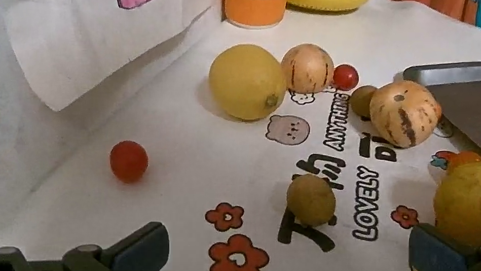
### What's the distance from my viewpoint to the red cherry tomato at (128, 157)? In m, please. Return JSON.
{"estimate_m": 0.208}

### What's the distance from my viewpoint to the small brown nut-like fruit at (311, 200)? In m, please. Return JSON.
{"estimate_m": 0.199}

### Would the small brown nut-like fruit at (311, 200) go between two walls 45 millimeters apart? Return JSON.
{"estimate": true}

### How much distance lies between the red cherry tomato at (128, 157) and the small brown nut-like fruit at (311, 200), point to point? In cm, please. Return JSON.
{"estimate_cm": 11.0}

